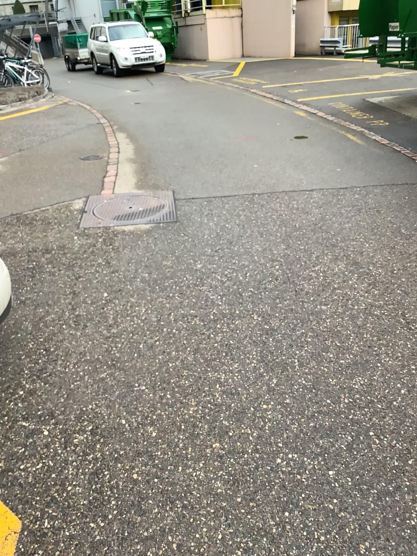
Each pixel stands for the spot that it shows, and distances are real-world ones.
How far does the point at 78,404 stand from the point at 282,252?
187 centimetres

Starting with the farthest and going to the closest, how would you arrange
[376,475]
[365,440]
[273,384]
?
1. [273,384]
2. [365,440]
3. [376,475]

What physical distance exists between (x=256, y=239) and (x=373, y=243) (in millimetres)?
870

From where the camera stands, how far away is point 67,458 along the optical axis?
1832 millimetres

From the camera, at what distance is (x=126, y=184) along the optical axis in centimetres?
482

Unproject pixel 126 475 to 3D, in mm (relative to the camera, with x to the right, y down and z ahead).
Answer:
(-308, 768, 1753)

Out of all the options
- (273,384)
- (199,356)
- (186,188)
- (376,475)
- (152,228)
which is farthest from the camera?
(186,188)

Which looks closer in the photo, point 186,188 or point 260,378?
point 260,378

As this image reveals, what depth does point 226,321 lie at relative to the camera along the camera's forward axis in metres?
2.64

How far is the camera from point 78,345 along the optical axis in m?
2.48

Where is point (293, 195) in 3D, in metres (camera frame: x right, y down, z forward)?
(0.81, -0.73, 4.42)

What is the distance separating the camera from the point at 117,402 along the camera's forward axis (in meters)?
2.10

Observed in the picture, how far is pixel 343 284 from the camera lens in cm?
296

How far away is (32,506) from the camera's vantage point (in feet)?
5.44

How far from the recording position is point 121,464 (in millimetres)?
1797

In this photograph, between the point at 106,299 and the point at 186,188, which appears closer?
the point at 106,299

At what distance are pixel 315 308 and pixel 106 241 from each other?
176cm

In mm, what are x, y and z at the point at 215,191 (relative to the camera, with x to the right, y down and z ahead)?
(74, -798, 4590)

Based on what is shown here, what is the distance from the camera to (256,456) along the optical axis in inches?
71.3

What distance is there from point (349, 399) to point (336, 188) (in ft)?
9.44

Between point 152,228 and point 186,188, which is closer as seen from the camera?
point 152,228

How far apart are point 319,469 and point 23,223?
10.6ft

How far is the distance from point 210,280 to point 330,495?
164 centimetres
